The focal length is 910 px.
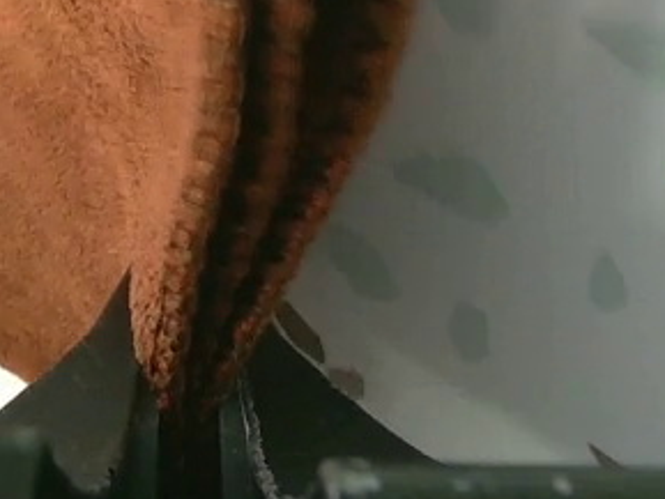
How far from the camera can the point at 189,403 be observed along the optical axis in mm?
94

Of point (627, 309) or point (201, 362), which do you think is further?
point (627, 309)

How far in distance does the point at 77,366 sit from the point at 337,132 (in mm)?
39

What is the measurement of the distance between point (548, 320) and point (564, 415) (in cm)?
1.6

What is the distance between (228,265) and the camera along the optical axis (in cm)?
10.0

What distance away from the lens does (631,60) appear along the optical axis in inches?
3.89

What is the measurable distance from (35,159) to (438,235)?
7.6 cm

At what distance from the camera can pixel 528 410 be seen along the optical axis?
0.459 feet

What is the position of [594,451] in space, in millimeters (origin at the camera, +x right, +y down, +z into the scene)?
(10, 7, 36)

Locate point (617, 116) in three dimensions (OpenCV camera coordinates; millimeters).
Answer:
(31, -15, 104)

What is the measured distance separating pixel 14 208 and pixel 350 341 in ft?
0.237

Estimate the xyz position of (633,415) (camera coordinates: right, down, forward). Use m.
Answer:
(0.039, 0.021, 0.127)

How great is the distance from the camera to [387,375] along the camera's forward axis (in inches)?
6.20

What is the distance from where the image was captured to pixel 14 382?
0.297 m

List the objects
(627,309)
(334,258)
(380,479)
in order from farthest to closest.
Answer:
(334,258)
(627,309)
(380,479)

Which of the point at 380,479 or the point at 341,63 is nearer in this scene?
the point at 380,479

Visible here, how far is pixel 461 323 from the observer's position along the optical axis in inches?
5.46

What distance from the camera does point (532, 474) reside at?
0.116 feet

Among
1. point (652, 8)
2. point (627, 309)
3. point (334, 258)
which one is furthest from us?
point (334, 258)

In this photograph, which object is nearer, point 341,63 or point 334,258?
point 341,63

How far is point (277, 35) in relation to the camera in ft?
0.313

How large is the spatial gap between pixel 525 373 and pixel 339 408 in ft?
0.177

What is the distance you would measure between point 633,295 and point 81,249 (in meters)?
0.096
